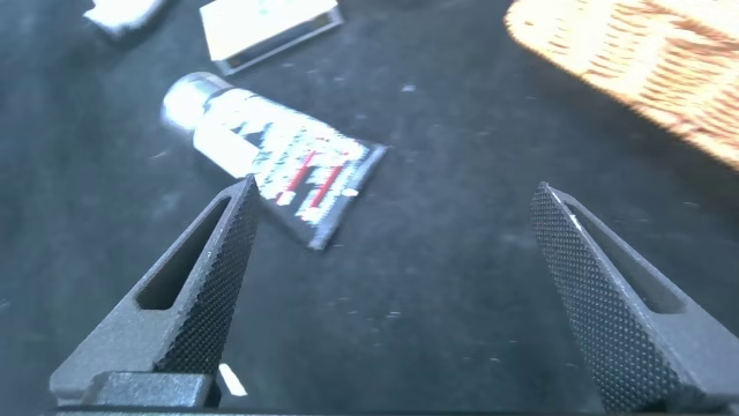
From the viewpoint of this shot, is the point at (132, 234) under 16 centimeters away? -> no
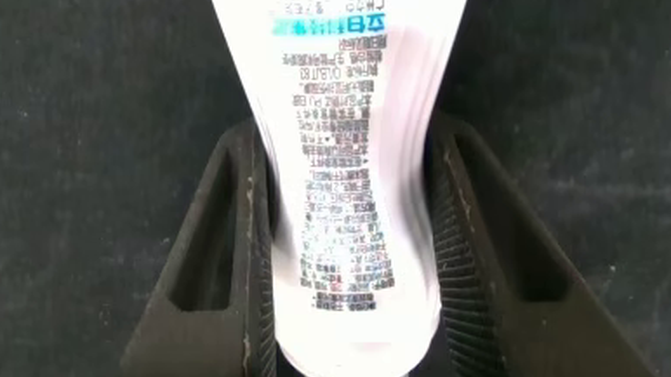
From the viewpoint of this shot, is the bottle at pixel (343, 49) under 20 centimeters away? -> yes
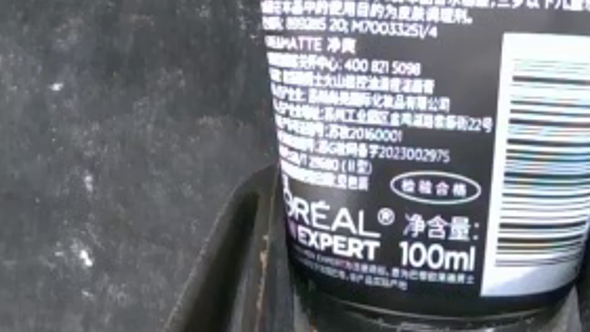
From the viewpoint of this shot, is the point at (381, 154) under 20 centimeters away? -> yes
